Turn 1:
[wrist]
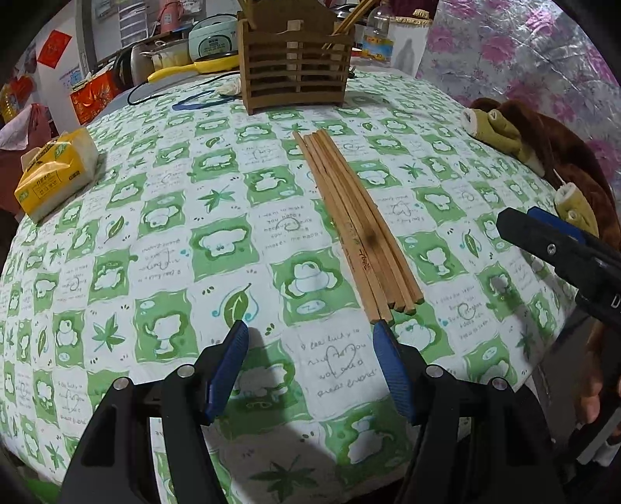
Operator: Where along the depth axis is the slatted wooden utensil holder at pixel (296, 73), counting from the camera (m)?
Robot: 0.234 m.
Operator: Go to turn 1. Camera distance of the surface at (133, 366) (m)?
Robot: 0.100 m.
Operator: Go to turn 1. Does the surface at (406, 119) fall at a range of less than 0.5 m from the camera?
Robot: Yes.
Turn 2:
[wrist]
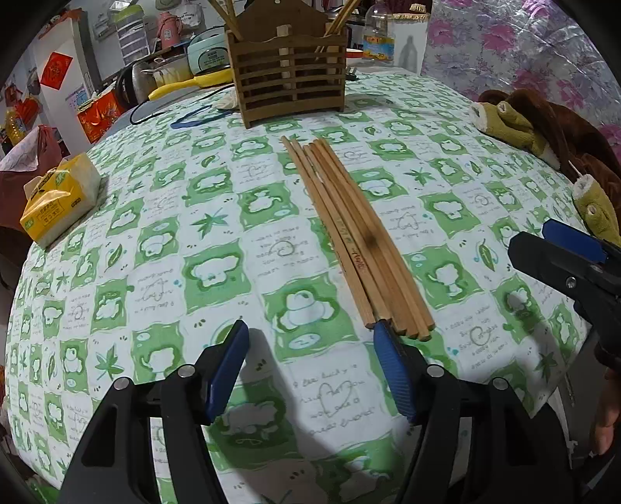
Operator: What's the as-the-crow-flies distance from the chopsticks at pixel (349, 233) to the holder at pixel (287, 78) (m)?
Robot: 0.226 m.
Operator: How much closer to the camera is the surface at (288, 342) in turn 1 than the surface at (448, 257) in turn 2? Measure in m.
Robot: 0.025 m.
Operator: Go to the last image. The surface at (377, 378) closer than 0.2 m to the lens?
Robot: Yes.
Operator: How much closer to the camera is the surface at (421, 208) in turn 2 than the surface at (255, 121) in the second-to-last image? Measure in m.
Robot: 0.077 m.
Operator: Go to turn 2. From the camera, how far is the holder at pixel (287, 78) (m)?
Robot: 0.226 m.
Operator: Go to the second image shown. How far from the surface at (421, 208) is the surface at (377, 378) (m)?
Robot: 0.132 m.
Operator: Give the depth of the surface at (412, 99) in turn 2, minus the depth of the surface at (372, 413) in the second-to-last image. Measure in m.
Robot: 0.226 m.
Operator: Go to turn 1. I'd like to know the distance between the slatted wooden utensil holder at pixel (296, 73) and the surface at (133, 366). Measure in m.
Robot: 0.343 m.
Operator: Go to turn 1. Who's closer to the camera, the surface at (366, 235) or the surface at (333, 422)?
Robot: The surface at (333, 422).
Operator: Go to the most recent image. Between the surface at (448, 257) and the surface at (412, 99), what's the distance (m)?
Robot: 0.356 m.
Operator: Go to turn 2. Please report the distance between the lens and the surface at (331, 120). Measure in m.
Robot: 0.260 m.
